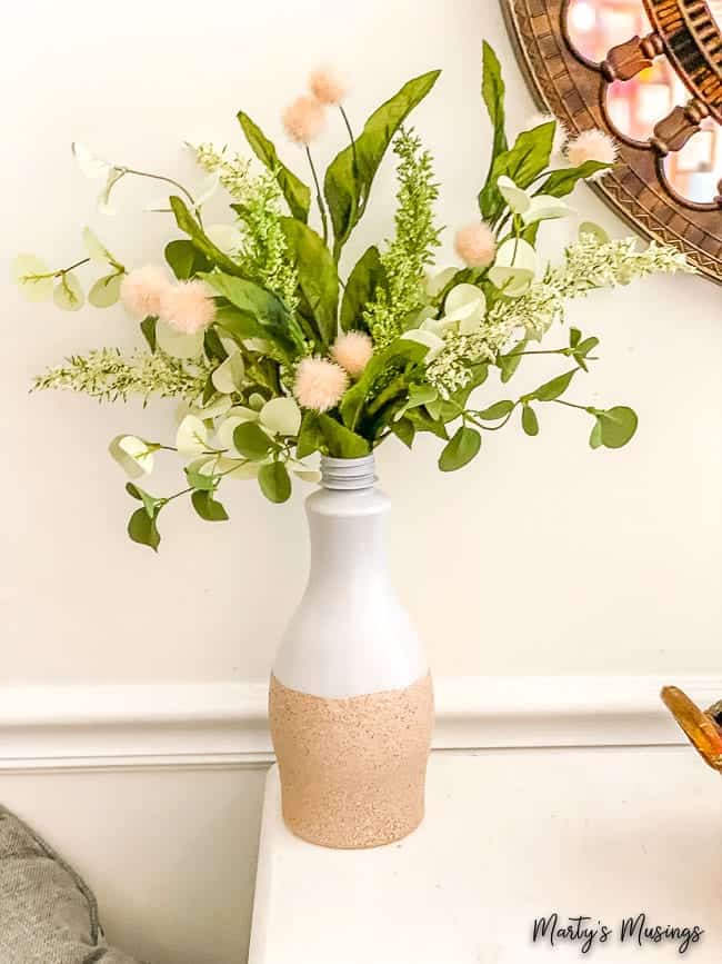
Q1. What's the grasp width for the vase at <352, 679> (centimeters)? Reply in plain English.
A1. The estimated width of the vase at <352, 679> is 11.0cm.

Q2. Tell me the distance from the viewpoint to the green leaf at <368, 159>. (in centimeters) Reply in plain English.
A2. The distance from the camera to the green leaf at <368, 159> is 108.8cm.

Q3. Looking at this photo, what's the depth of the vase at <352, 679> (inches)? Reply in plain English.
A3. Looking through the camera, the vase at <352, 679> is about 43.1in away.

